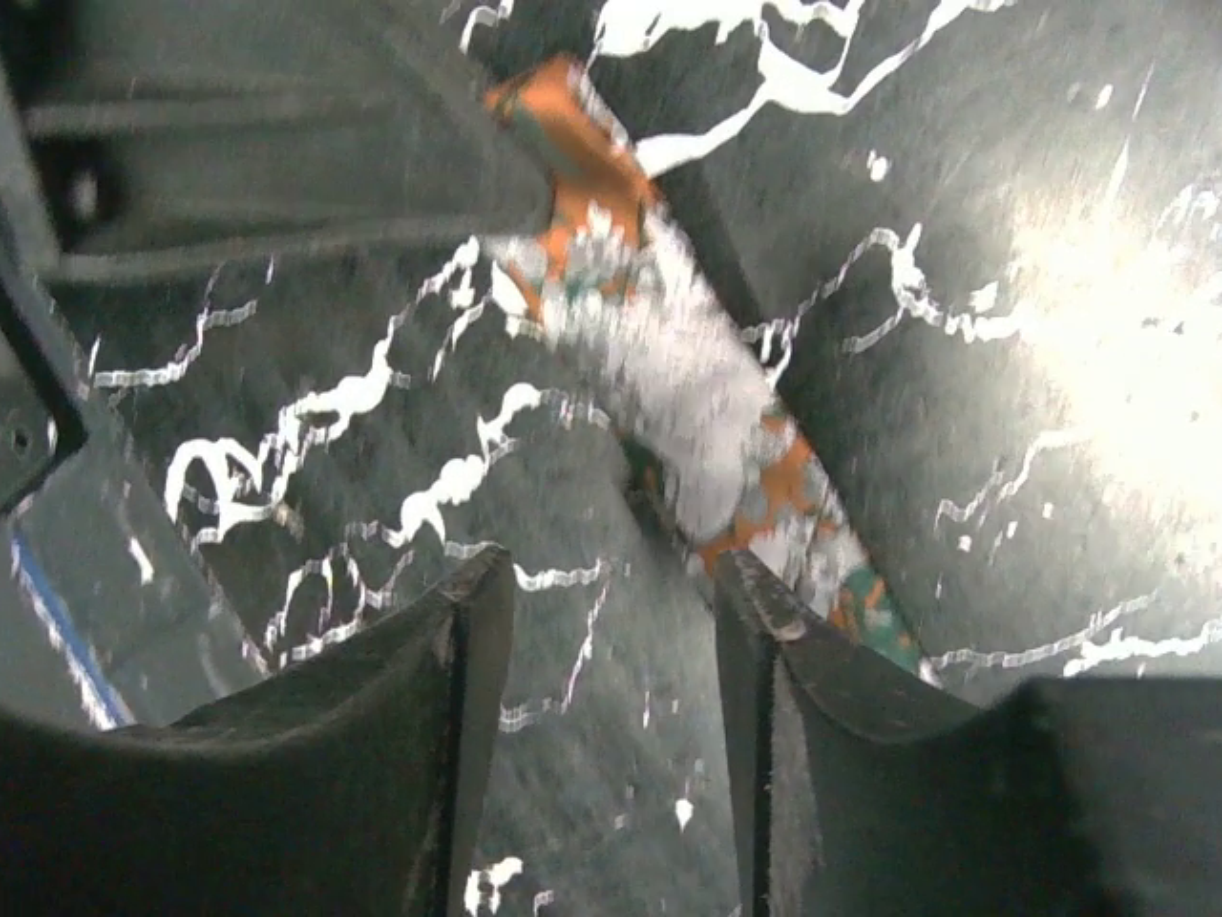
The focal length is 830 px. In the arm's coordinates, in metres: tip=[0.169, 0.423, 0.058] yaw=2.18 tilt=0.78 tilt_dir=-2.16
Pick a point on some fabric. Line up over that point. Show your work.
Fabric: pixel (631, 319)
Going straight down, the gripper lands at: (657, 531)
Offset right in the picture ≈ -0.001 m
Offset up in the picture ≈ 0.044 m
Picture right, in the arm's axes = (cos(yaw), sin(yaw)) = (cos(2.18), sin(2.18)) = (-0.572, 0.820)
Picture up, in the arm's axes = (-sin(yaw), cos(yaw)) = (-0.820, -0.572)
Move = offset right · picture right + offset up · picture up = -0.001 · (-0.572, 0.820) + 0.044 · (-0.820, -0.572) = (-0.036, -0.026) m
Target = tip + move = (0.169, 0.423) + (-0.036, -0.026) = (0.133, 0.397) m
Length of the move = √((-0.036)² + (-0.026)²) = 0.044 m
Lined up before moving (within 0.02 m)? 0.044 ≥ 0.02, so no
